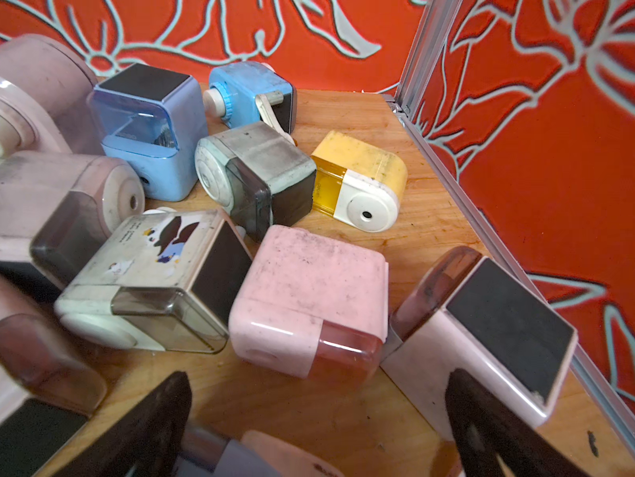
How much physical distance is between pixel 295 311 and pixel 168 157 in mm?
144

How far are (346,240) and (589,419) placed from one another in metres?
0.198

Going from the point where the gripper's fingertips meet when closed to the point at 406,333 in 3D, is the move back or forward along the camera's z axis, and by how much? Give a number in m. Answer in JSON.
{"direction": "forward", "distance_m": 0.037}

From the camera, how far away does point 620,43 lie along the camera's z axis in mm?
200

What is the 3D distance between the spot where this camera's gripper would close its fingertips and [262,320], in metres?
0.047

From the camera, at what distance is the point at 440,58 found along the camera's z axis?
0.378 metres

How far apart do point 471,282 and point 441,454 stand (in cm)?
9.9

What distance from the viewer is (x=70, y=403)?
0.119 meters

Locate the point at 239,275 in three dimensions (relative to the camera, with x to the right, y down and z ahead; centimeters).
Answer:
(-4.5, 2.0, 15.5)

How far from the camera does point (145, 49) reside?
36.6 cm

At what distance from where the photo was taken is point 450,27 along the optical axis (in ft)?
1.161

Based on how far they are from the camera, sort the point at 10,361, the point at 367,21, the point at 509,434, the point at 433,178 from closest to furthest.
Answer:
the point at 509,434 → the point at 10,361 → the point at 433,178 → the point at 367,21

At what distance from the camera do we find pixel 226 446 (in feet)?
0.329

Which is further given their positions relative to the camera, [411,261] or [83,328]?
[411,261]

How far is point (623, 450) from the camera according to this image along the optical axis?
0.168 metres

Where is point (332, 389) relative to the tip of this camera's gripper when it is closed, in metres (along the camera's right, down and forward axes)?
(0.008, 0.036, 0.067)

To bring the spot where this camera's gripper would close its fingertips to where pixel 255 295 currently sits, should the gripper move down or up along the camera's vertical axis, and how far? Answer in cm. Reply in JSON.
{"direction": "up", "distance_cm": 2.2}

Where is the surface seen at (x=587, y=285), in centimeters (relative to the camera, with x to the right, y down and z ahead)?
(24.4, 3.9, 23.7)

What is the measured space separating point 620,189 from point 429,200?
0.467ft

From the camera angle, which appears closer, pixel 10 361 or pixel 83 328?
pixel 10 361

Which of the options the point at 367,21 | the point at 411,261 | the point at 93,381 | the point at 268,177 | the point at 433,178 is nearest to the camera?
the point at 93,381

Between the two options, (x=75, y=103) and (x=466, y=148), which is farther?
(x=466, y=148)

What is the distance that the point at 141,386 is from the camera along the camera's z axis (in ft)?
0.501

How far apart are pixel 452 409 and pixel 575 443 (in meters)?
0.144

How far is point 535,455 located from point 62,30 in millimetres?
551

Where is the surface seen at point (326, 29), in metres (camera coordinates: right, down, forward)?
(0.013, -0.284, 0.384)

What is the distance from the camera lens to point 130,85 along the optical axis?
0.592 ft
